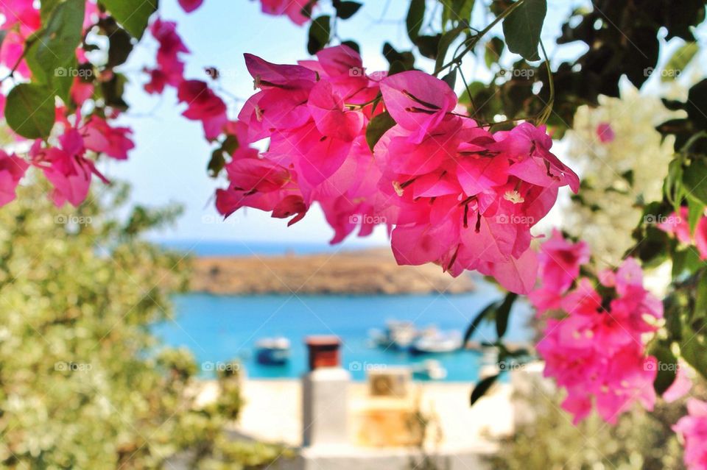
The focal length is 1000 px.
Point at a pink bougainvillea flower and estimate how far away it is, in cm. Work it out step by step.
Position in the image: (597, 335)
Opposite edges: (557, 232), (615, 421)
Size in pixels = sqrt((615 - 557)^2 + (421 - 232)^2) = 198 px
Physical size ≈ 13.1 cm
Distance from the camera = focal length * physical size / size in pixels = 1000 * 13.1 / 198 = 66.2 cm
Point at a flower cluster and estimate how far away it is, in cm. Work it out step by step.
Position in the image: (402, 172)
Opposite edges: (240, 113), (543, 213)
Size in pixels = sqrt((543 - 240)^2 + (213 - 113)^2) = 319 px
Physical size ≈ 19.5 cm
Distance from the camera = focal length * physical size / size in pixels = 1000 * 19.5 / 319 = 61.1 cm
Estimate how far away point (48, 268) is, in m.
0.92
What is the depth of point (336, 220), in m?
0.64
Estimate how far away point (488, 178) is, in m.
0.61
